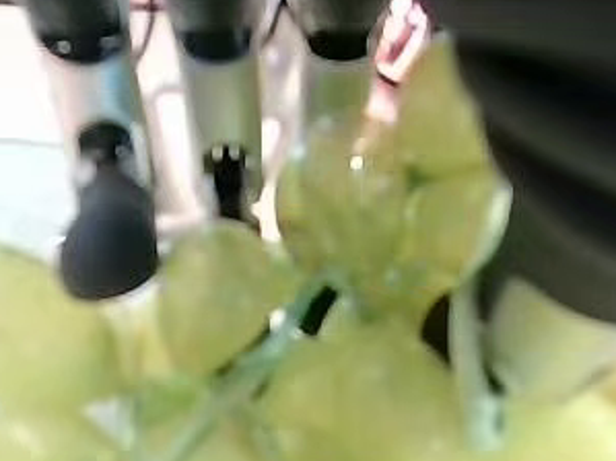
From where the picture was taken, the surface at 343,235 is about 4 in away.
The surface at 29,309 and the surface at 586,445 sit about 3 in from each other.
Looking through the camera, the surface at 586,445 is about 3 in away.
